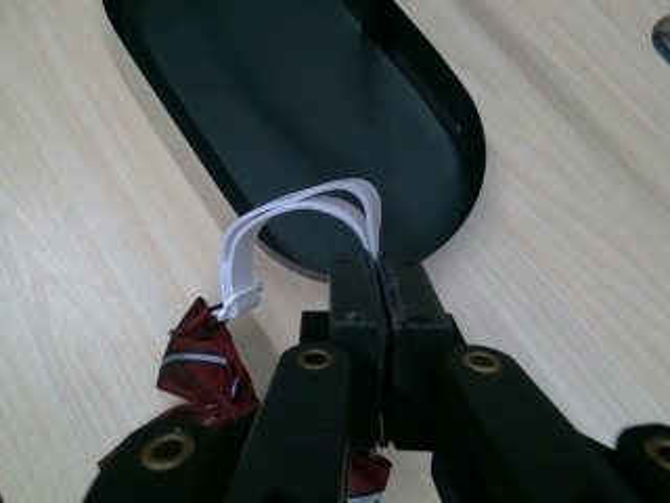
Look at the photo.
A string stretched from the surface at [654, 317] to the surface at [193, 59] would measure 0.33 m.
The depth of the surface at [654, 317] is 0.28 m.
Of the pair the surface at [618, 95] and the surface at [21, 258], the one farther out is the surface at [618, 95].
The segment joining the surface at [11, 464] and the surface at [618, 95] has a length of 0.44 m.
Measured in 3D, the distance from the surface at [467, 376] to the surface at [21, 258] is 0.29 m.
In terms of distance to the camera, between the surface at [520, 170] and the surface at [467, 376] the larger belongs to the surface at [520, 170].
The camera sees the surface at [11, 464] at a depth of 0.24 m.
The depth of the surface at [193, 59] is 0.30 m.
